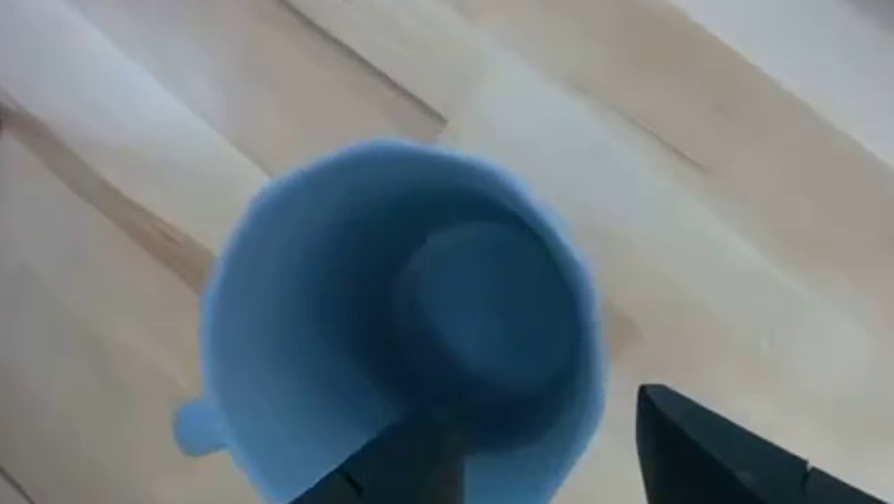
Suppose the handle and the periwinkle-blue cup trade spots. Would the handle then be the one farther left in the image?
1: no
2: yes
1

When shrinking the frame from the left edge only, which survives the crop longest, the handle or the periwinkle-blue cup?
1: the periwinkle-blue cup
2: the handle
1

